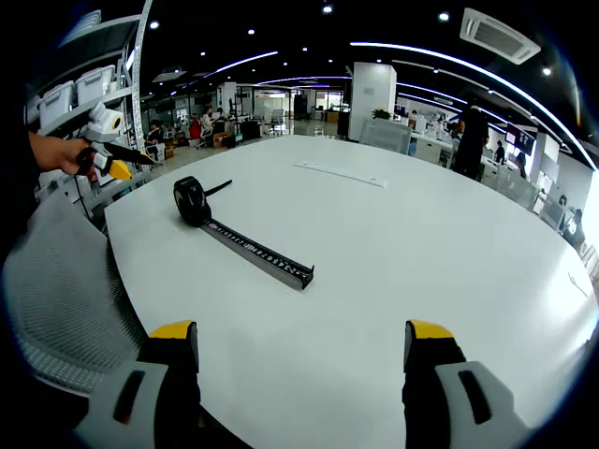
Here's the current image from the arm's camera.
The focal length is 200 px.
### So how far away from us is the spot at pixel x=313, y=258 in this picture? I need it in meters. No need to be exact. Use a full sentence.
The camera is separated from the spot at pixel x=313, y=258 by 0.28 meters.

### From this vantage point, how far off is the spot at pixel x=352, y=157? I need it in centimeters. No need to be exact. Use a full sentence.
The distance between the lens and the spot at pixel x=352, y=157 is 75 centimeters.

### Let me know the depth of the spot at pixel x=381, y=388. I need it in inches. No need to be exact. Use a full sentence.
From the lens, the spot at pixel x=381, y=388 is about 5 inches away.

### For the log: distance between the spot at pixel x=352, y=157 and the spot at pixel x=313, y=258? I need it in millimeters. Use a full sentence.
The estimated distance from the spot at pixel x=313, y=258 to the spot at pixel x=352, y=157 is 613 millimeters.

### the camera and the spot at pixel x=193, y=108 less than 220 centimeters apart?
no

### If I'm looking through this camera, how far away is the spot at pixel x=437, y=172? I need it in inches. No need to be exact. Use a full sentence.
The spot at pixel x=437, y=172 lies at roughly 28 inches from the camera.

